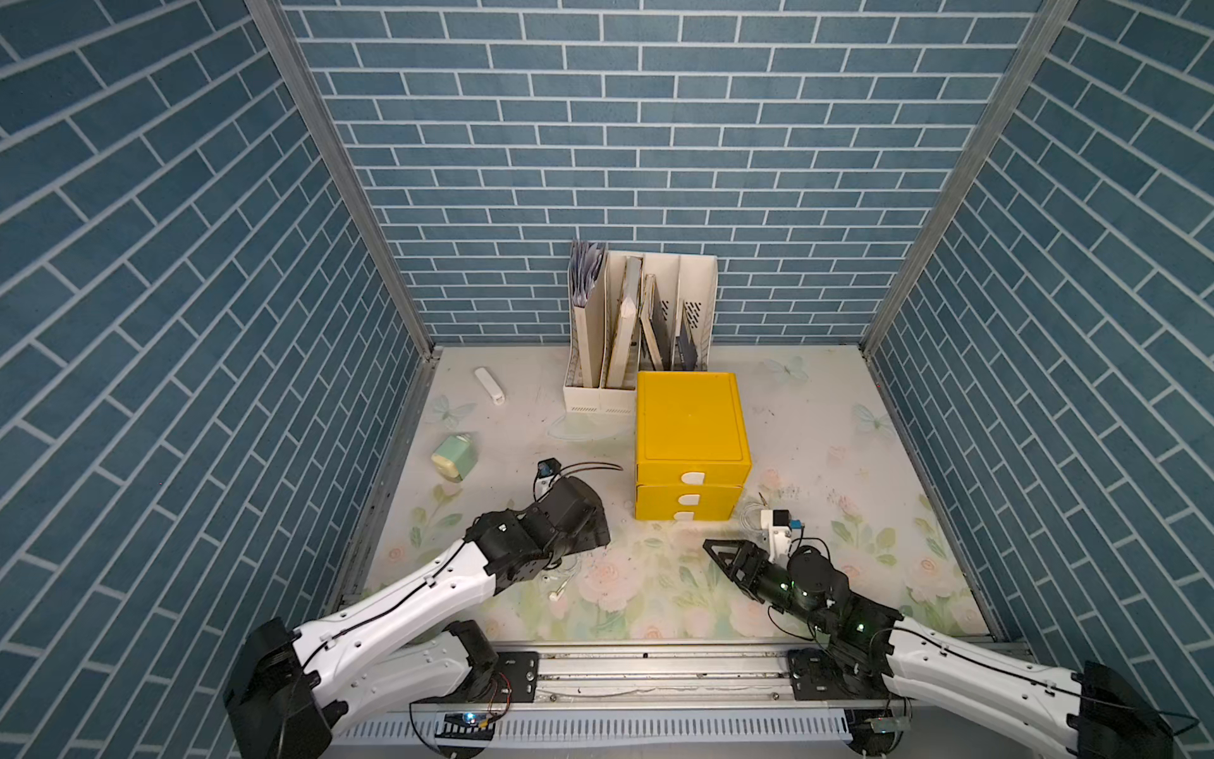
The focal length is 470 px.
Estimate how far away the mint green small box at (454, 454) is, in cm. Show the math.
Opposite edges: (444, 475), (465, 433)
Real span ≈ 9.3 cm
Span in the image = sqrt((465 - 444)^2 + (475 - 433)^2) = 47 px
Distance = focal length * real span / span in the image = 470 * 9.3 / 47 = 93.0 cm
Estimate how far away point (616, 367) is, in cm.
105.6
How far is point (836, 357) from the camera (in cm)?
123.4
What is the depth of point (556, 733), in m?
0.707
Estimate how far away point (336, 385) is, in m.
0.890
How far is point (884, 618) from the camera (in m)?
0.625
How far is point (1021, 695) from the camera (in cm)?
49.9
